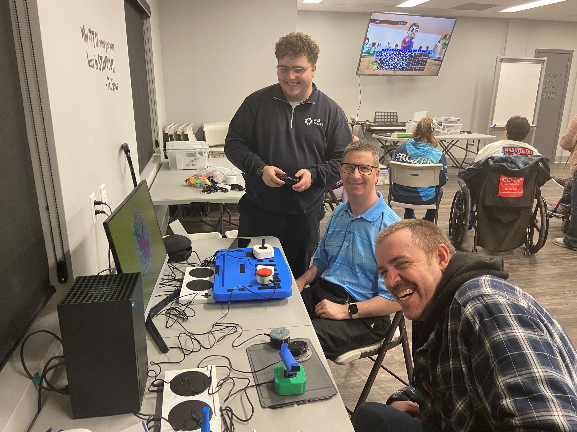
### Can the hand, opened 0.5 meters, get around the gray mounting tray located at column 311, row 372?
A. Yes B. No
A

### the depth at the black monitor stand located at column 155, row 313?
A. 1.7 meters B. 2.6 meters C. 0.8 meters D. 1.1 meters
A

